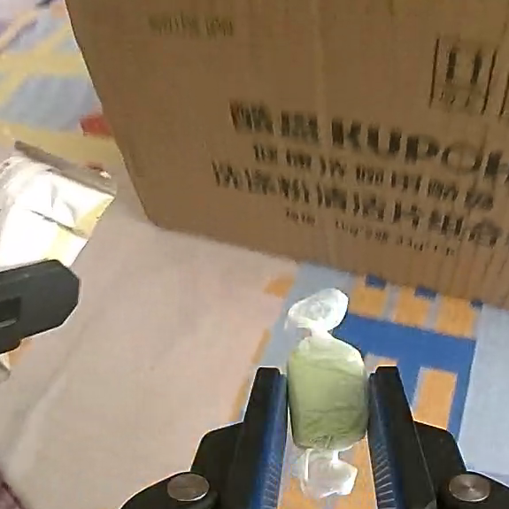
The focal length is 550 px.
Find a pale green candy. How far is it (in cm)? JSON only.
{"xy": [326, 369], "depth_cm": 11.5}
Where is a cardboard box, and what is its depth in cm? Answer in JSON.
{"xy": [453, 81], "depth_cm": 15.2}
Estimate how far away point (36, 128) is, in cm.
34.8
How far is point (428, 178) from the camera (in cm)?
18.7
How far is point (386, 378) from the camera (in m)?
0.111
